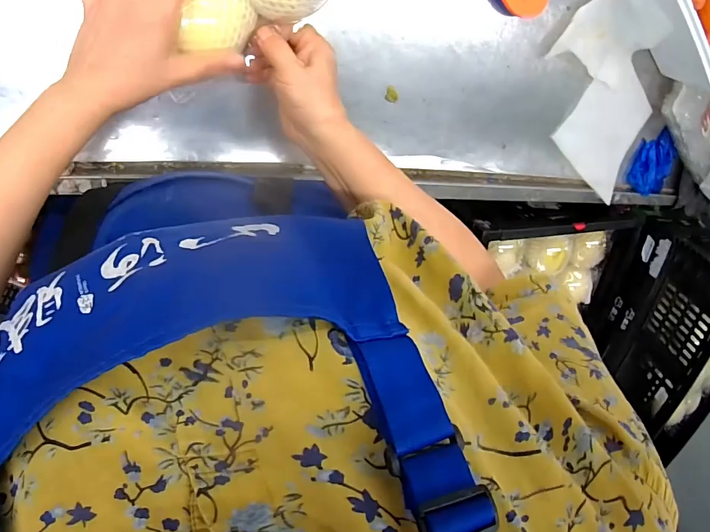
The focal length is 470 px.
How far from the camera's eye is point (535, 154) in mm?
574

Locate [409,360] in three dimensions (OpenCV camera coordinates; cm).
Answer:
(2.4, 3.9, 19.1)

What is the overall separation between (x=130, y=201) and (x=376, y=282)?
0.204 m

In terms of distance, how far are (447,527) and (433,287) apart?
0.171m

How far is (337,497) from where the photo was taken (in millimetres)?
157

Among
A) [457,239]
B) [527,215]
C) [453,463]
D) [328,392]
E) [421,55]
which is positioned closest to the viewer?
[453,463]

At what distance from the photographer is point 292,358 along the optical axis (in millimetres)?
192

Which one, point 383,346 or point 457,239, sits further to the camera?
point 457,239

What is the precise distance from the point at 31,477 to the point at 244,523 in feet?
0.281

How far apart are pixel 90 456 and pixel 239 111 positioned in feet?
1.169

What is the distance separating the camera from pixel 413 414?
0.570ft

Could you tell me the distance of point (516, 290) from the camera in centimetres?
33.0

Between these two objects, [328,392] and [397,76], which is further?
[397,76]

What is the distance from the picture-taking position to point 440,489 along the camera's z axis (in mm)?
150

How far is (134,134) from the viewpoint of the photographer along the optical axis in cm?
85.1

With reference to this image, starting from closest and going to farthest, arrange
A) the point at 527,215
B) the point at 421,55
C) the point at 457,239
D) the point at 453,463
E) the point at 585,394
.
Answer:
the point at 453,463, the point at 585,394, the point at 457,239, the point at 421,55, the point at 527,215

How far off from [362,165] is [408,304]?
157 millimetres

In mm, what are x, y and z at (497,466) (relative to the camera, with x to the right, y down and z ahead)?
(64, 84, 179)

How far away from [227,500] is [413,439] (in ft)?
0.246

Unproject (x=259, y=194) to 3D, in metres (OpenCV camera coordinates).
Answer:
(-0.071, -0.054, 0.343)

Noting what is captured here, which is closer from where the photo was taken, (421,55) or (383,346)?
(383,346)

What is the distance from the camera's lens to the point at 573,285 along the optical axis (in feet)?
2.703

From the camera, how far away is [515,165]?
0.569m
